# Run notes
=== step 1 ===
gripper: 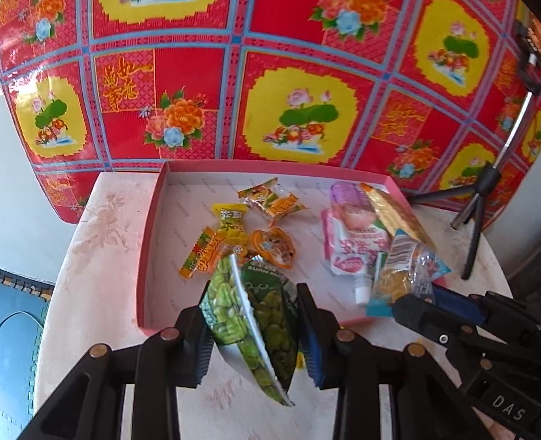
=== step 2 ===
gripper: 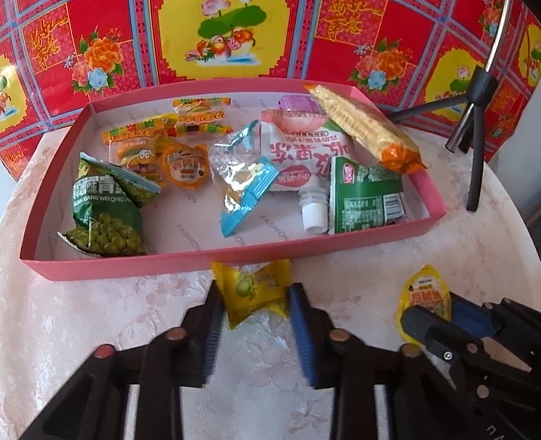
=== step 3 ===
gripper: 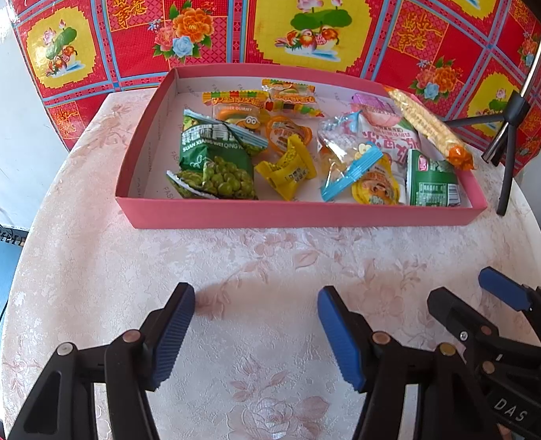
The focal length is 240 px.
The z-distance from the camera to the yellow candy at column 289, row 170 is 14.2 centimetres.
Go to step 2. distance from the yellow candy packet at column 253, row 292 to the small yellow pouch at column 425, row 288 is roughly 10.2 centimetres
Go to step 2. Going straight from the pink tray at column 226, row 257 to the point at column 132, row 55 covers 20.6 centimetres.
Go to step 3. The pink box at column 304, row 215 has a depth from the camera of 13.1 centimetres.
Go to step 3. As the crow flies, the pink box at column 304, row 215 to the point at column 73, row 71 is 31.5 centimetres.
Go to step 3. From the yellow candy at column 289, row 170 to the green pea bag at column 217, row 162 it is 4.3 centimetres.
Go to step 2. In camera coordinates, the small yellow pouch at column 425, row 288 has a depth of 11.9 centimetres.
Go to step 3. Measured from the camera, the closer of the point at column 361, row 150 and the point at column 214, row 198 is the point at column 214, row 198.
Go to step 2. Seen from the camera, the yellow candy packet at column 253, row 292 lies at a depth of 10.5 centimetres.
